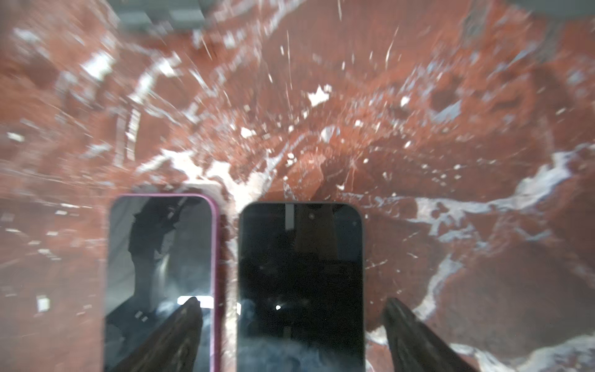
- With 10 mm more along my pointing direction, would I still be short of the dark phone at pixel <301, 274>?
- Yes
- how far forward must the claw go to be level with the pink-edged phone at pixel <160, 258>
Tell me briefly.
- 35 mm.
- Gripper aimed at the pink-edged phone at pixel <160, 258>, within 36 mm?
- No
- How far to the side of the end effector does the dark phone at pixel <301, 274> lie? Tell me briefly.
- Estimate: 8 mm right.
